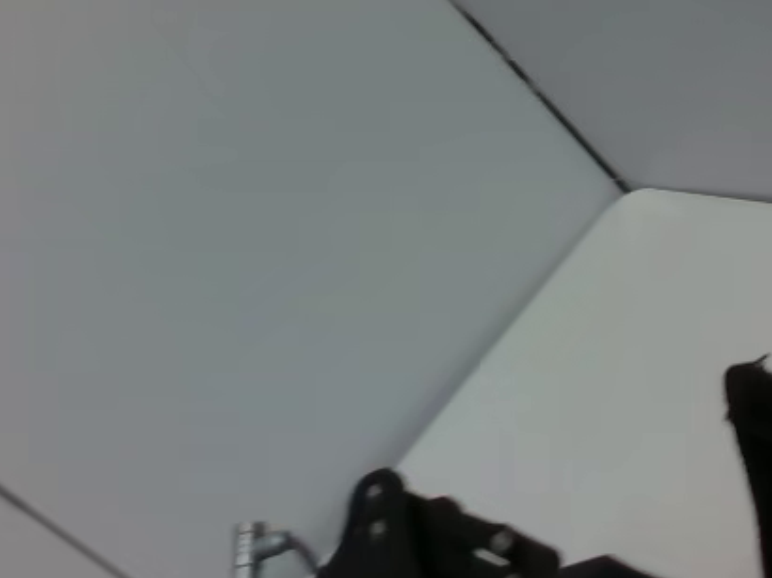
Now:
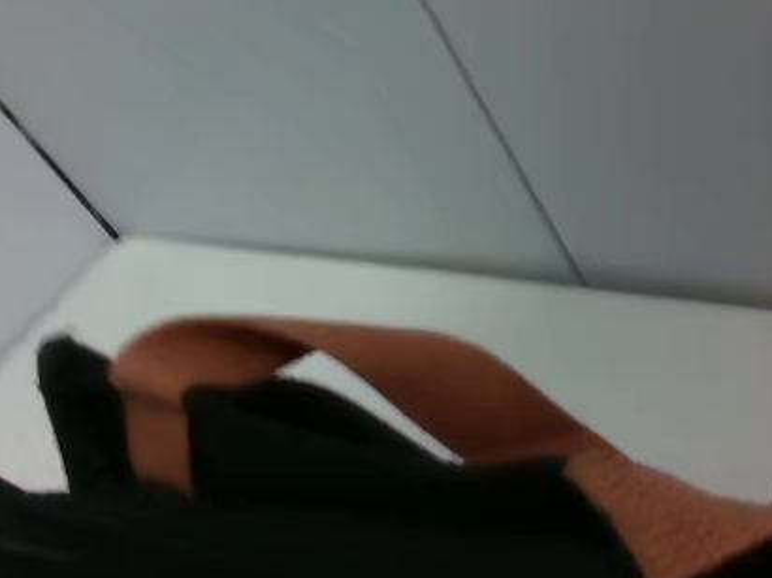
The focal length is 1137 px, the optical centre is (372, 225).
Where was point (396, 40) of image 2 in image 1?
out of view
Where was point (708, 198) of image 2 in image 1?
out of view
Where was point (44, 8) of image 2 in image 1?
out of view
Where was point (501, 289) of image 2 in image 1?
out of view
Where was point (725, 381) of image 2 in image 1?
out of view
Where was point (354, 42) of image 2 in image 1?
out of view
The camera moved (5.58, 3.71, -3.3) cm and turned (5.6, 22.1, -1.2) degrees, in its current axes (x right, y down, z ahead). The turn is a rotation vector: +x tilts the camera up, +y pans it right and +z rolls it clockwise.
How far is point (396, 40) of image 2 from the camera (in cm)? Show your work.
Match in image 1: out of view, so can't triangulate
Depth by eye ≈ 47.8 cm
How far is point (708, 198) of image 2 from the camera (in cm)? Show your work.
Match in image 1: out of view, so can't triangulate
Depth by eye ≈ 44.4 cm
